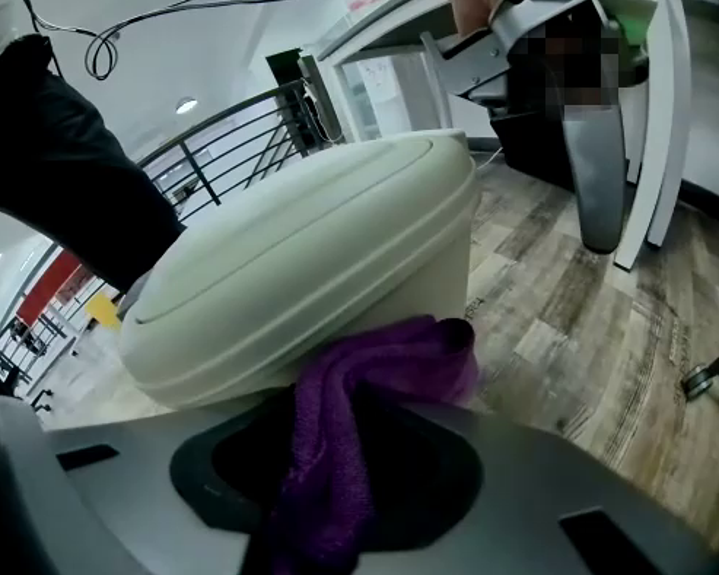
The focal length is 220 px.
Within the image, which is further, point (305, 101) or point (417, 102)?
point (305, 101)

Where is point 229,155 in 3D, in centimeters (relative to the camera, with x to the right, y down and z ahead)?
(-179.1, -188.6, 249.7)

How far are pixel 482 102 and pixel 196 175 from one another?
9.321 feet

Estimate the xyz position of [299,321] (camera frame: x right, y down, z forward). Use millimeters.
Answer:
(-25, 14, 89)

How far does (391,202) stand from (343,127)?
306.1 centimetres

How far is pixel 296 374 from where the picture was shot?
4.00 inches

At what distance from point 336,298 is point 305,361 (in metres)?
0.04

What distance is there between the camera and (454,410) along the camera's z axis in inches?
2.92

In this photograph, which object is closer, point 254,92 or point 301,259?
point 301,259

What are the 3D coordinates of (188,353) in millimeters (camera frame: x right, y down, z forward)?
(-74, 30, 78)

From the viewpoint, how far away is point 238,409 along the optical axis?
0.07m

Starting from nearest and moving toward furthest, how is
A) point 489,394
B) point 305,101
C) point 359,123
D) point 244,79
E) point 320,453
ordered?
point 320,453 → point 489,394 → point 359,123 → point 305,101 → point 244,79

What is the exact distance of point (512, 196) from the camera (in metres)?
0.78

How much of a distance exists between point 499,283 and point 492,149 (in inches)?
44.98

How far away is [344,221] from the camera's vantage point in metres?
0.10

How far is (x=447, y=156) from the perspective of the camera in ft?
0.39

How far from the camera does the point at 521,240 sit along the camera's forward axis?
0.60 metres

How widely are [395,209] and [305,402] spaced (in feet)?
0.32

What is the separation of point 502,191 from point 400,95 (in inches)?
32.70

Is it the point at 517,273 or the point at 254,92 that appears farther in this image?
the point at 254,92

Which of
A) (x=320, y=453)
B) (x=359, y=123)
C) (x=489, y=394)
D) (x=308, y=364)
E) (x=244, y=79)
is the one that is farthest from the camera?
(x=244, y=79)

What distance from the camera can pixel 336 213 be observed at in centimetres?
9.8

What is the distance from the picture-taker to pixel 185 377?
0.07 metres
